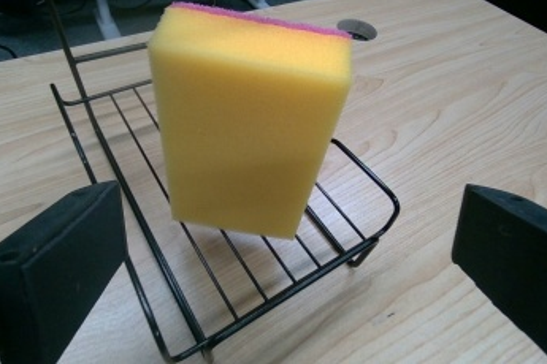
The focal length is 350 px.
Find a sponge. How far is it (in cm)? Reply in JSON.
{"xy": [252, 73], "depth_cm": 11.4}
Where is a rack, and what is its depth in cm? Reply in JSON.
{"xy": [110, 116], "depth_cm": 28.7}
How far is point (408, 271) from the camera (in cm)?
22.8
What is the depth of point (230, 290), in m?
0.209
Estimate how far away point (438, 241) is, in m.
0.244
